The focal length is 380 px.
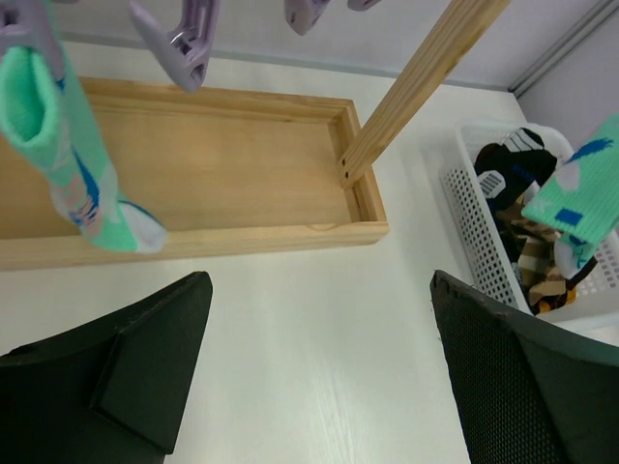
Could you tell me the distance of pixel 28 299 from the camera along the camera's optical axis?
39.9cm

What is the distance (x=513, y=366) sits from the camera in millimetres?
85

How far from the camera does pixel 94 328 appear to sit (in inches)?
3.57

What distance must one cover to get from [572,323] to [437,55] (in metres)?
0.40

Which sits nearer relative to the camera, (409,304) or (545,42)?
(409,304)

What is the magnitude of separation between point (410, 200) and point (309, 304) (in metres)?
0.26

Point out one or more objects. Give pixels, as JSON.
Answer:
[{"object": "clip", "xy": [24, 29]}]

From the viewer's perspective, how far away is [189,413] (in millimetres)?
406

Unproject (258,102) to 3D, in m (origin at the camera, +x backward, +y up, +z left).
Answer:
(-0.560, 0.193, 0.083)

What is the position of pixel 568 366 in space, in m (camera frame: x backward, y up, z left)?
(-0.066, -0.024, -0.045)

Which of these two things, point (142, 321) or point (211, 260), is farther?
point (211, 260)

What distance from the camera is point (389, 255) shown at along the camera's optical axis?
57.7 cm

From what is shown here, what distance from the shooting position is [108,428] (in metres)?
0.08

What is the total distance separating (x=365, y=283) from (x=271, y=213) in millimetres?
168

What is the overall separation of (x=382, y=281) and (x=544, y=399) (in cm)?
48.5

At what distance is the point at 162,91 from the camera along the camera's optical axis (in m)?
0.51

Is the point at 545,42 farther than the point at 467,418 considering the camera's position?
Yes

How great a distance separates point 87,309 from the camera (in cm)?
41.4
